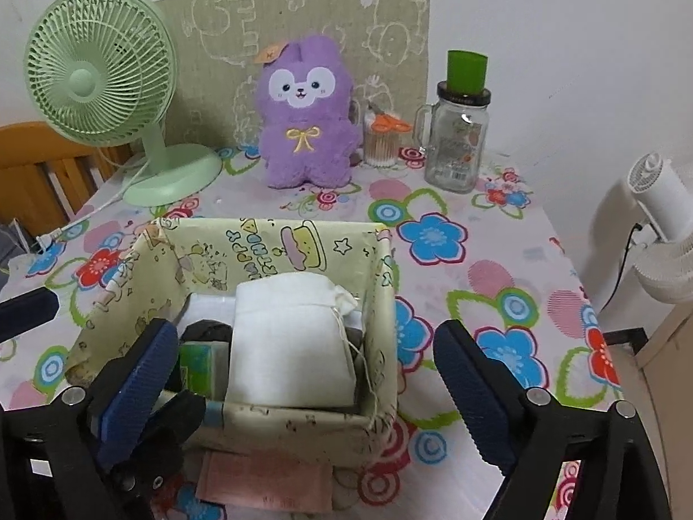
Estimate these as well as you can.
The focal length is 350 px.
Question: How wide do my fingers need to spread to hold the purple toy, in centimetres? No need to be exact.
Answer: About 12 cm.

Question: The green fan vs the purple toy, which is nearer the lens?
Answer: The green fan.

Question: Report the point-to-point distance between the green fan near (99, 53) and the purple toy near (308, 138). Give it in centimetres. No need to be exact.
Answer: About 28 cm.

